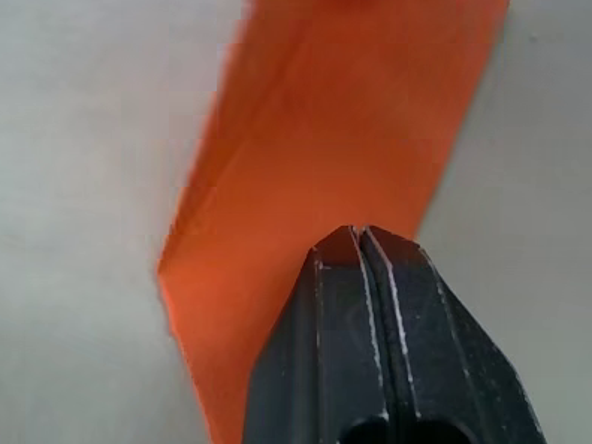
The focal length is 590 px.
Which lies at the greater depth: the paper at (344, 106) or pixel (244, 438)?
the paper at (344, 106)

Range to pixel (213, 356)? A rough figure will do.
9 centimetres

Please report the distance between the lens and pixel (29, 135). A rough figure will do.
11 centimetres

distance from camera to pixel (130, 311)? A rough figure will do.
9 centimetres

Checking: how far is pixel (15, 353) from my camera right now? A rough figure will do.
9 centimetres

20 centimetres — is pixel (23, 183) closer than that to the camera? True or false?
true

